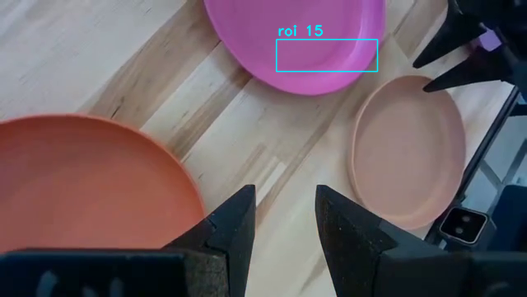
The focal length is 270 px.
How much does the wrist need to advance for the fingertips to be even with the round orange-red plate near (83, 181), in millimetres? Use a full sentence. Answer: Along the gripper's pointing direction, the round orange-red plate near (83, 181) lies ahead of the fingertips by 96 millimeters.
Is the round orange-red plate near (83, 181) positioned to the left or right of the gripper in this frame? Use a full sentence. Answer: Horizontally, the round orange-red plate near (83, 181) is offset from the gripper to the left.
